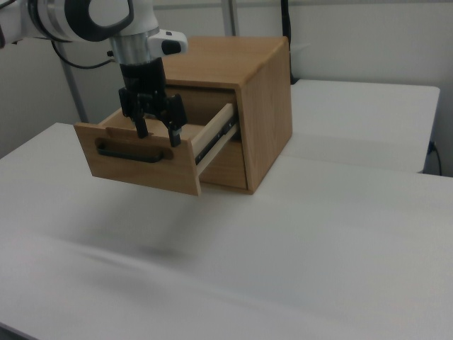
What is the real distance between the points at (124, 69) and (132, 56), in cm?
3.8
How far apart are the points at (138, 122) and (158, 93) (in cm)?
10.7
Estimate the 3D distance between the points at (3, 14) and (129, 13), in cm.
18.2
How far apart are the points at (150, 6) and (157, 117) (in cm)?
19.1
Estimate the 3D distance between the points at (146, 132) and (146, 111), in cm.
7.5
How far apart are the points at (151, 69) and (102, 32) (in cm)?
12.3
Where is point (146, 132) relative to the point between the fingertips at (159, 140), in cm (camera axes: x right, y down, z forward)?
-3.0, -1.9, 2.6
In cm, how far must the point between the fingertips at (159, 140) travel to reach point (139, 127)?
4.9
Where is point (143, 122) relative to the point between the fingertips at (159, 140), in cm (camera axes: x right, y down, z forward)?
-3.5, -3.7, 1.3
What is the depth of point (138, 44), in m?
0.713
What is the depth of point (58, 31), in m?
0.648
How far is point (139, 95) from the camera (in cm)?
80.3
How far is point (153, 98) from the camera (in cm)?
78.2
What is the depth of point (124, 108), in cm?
84.9
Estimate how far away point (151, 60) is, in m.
0.751
